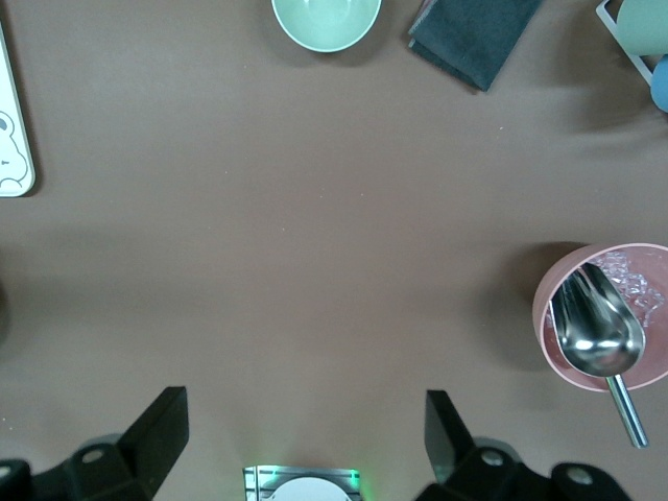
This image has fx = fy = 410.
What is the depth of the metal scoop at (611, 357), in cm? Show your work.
True span: about 8.2 cm
Edge pixels: (589, 374), (644, 333)
Apparent span = sqrt((644 - 589)^2 + (374 - 333)^2) = 69 px
Depth = focal length * true span / apparent span = 410 * 8.2 / 69 = 48.7 cm
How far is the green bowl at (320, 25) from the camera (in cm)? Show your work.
True span: about 10.1 cm
Edge pixels: (281, 26), (372, 26)
Apparent span = 372 - 281 = 91 px
Depth = focal length * true span / apparent span = 410 * 10.1 / 91 = 45.5 cm
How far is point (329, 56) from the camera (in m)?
0.496
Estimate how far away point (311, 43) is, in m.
0.463
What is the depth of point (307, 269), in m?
0.574
